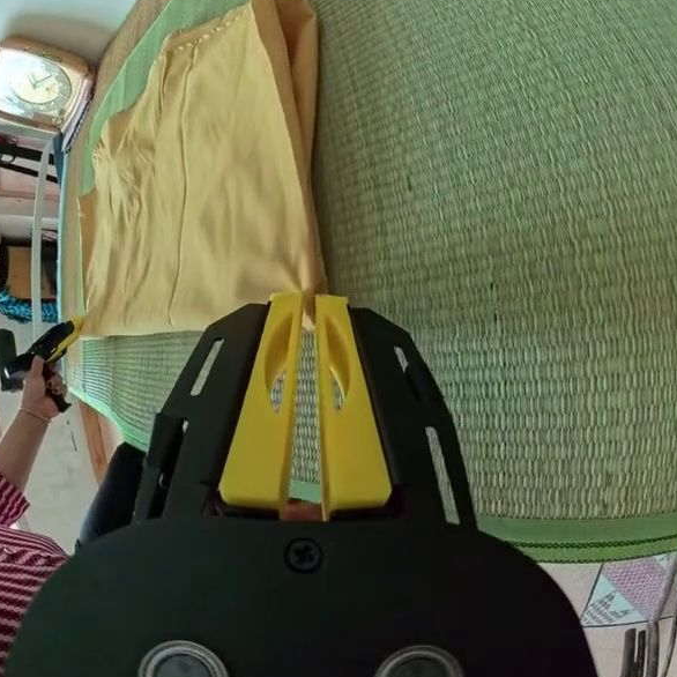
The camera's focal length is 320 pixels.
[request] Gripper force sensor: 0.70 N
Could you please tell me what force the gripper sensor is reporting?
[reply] 0.70 N
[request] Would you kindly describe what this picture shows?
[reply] A black and yellow gripper is at the edge of a tan piece of clothing on a green woven surface, while a person in a striped top holds a similar tool at the left.
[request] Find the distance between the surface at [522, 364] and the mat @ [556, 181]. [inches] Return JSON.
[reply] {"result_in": 4.0}
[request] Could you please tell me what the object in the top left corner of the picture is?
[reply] It is a clock with a light-coloured face.
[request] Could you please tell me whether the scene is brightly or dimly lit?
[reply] Brightly lit
